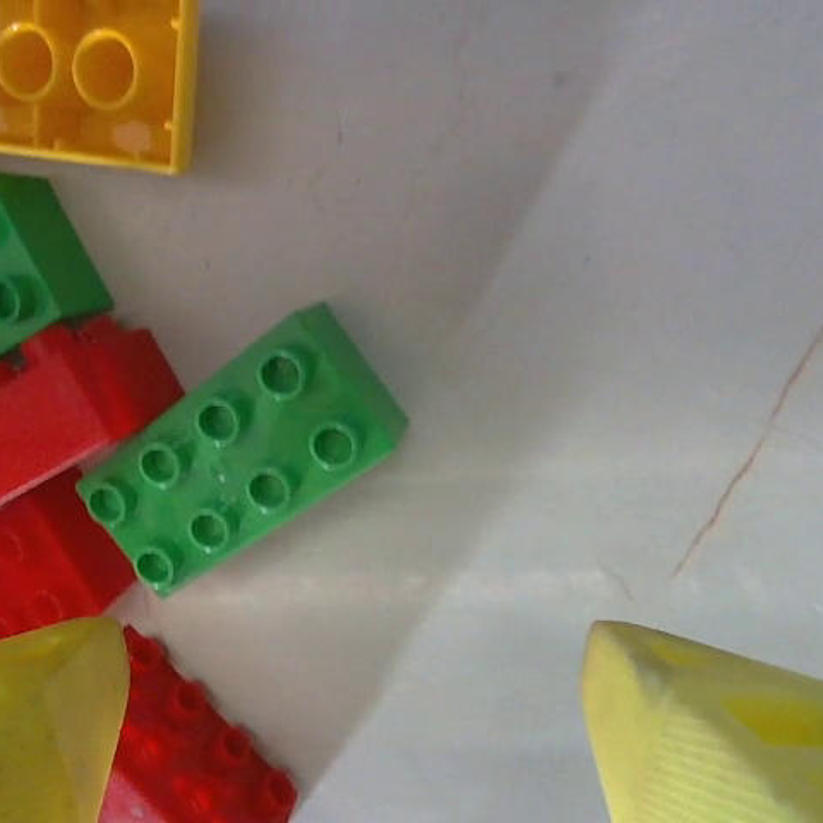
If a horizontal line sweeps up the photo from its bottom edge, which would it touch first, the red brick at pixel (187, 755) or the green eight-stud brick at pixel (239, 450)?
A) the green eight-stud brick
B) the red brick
B

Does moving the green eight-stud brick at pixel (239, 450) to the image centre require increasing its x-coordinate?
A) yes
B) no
A

